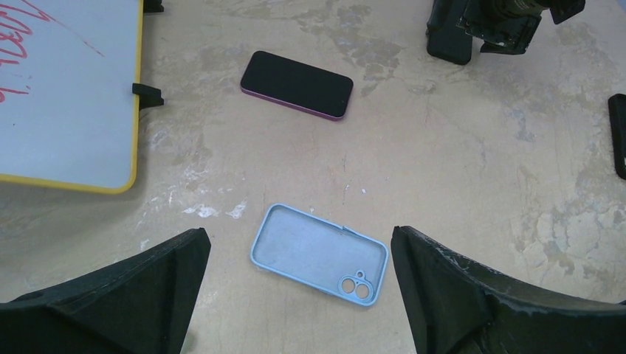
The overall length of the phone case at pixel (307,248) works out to 0.153 meters.
